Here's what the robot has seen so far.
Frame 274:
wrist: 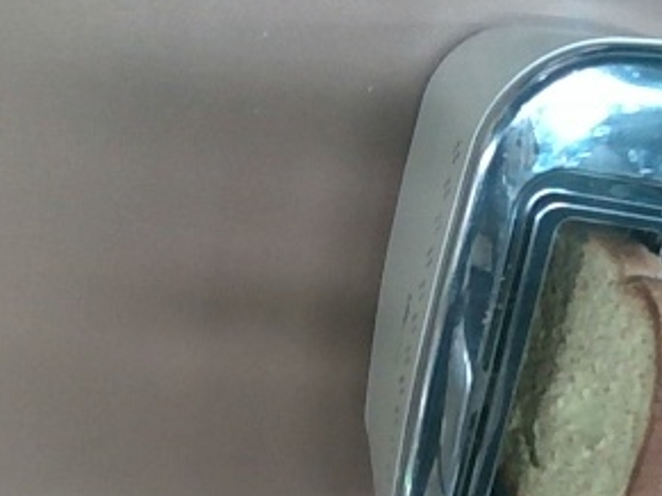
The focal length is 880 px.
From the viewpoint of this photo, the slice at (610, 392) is twenty-eight centimetres away.
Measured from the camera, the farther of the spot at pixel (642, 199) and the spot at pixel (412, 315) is the spot at pixel (412, 315).
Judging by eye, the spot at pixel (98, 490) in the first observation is fifty-two centimetres from the camera.
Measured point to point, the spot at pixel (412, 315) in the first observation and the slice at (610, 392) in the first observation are nine centimetres apart.
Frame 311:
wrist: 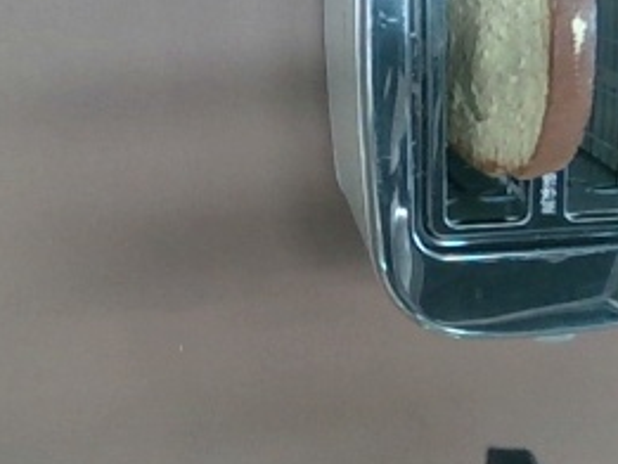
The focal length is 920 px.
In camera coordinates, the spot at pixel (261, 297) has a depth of fifty-nine centimetres.
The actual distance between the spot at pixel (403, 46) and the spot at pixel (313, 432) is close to thirty-three centimetres.
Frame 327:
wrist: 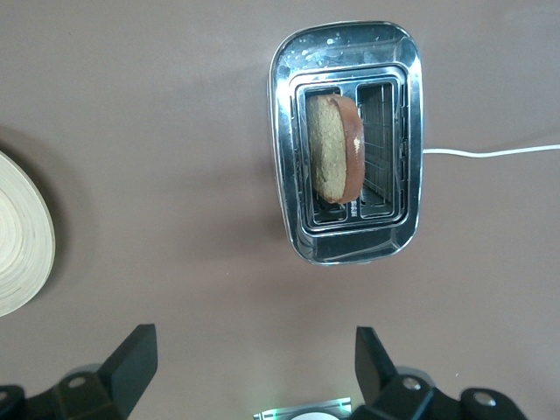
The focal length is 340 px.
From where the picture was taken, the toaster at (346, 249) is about thirty-eight centimetres away.
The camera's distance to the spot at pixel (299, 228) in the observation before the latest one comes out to fifty-eight centimetres.
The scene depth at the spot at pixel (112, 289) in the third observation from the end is forty-nine centimetres.
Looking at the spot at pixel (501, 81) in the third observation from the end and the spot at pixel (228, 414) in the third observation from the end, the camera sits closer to the spot at pixel (501, 81) in the third observation from the end.
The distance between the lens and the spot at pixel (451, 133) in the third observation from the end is thirty-four centimetres.
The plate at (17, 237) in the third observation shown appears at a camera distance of fifty-two centimetres.
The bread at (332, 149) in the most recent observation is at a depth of thirty-three centimetres.
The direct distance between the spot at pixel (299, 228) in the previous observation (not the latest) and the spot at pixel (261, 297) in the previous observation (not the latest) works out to five centimetres.
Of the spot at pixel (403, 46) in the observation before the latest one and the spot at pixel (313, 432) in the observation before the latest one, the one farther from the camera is the spot at pixel (313, 432) in the observation before the latest one.
